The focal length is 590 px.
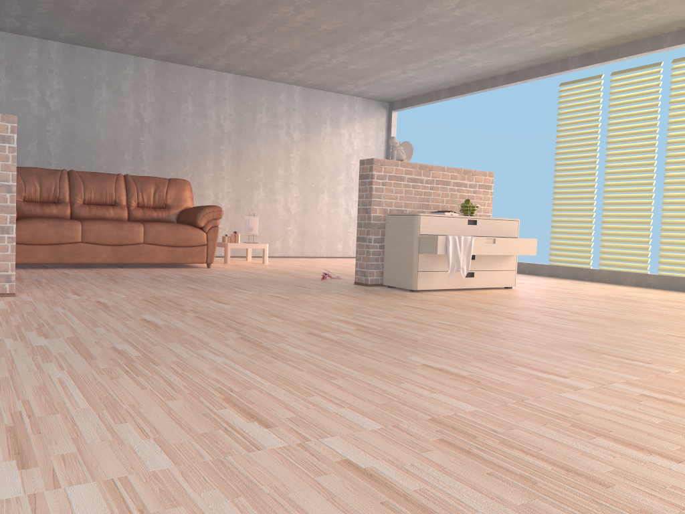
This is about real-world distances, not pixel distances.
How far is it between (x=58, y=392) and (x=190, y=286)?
2.76 m

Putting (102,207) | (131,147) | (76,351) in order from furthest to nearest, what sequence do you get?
(131,147) > (102,207) > (76,351)

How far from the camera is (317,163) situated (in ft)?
28.8

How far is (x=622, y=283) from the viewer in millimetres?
6099

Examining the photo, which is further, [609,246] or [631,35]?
[609,246]

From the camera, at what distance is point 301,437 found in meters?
1.37

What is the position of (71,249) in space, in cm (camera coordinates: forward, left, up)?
(542, 248, 7)

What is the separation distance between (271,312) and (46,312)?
44.7 inches

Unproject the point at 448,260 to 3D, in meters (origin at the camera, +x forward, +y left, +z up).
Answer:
(4.45, -0.79, -0.02)

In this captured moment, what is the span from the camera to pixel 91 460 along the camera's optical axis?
120 cm

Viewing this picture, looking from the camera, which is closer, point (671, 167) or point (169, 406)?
point (169, 406)

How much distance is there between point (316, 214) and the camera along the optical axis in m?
8.82

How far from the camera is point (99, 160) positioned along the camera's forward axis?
7127 millimetres

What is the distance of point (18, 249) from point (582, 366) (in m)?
4.79

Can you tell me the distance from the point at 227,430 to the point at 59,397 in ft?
1.74

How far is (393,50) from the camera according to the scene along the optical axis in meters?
6.63

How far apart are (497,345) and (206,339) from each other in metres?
1.24

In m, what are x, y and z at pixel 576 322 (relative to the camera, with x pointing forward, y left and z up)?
(3.33, -1.32, -0.37)

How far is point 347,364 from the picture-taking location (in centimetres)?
211

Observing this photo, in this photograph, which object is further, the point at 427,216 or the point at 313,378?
the point at 427,216

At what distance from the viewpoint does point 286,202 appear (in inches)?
336

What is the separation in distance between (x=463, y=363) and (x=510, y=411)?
1.85 feet

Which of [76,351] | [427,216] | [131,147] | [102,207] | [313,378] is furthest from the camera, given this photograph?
[131,147]
